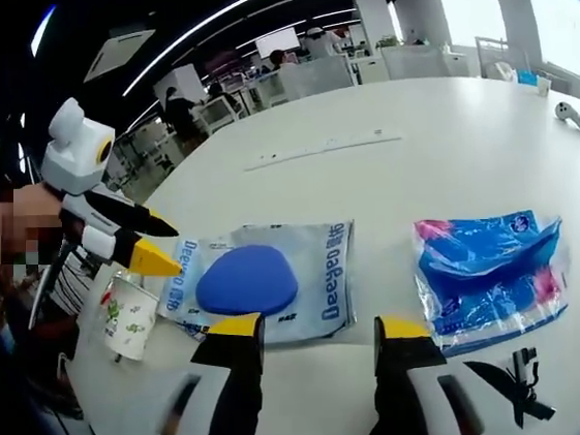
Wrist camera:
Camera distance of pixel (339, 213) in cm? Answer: 22.9
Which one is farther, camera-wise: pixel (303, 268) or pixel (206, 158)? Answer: pixel (206, 158)
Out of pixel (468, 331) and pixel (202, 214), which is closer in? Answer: pixel (468, 331)
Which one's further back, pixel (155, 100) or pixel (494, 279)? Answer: pixel (155, 100)
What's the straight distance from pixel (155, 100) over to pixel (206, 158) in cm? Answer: 565.9
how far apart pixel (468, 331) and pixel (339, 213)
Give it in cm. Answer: 17.0
